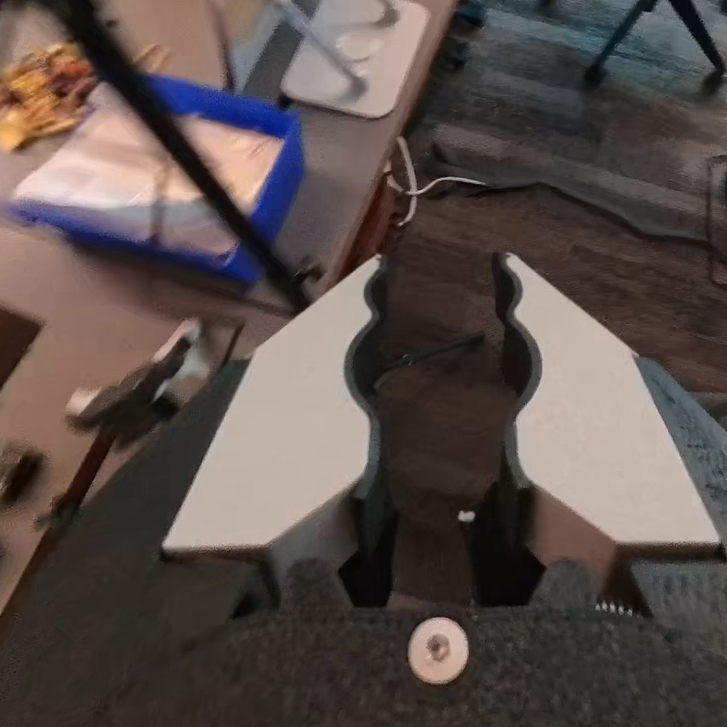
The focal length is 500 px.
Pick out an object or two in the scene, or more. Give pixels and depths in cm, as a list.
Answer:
- thin black pole (165, 123): 29.1 cm
- long light-brown table (126, 309): 67.7 cm
- flat grey square stand (357, 58): 70.6 cm

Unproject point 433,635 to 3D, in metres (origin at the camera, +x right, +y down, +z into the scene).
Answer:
(0.008, 0.027, 0.055)

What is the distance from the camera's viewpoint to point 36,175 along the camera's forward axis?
2.082 ft

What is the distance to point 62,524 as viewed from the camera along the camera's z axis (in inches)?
24.04

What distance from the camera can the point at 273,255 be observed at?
446mm

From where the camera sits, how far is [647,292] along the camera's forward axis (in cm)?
124.3

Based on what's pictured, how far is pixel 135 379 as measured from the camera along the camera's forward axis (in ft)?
1.795

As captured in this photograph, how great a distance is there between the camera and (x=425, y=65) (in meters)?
0.700

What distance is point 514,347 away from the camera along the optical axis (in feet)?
0.331

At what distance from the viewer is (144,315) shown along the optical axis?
2.206 ft

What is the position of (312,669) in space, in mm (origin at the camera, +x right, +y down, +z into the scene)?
(-4, 29, 54)
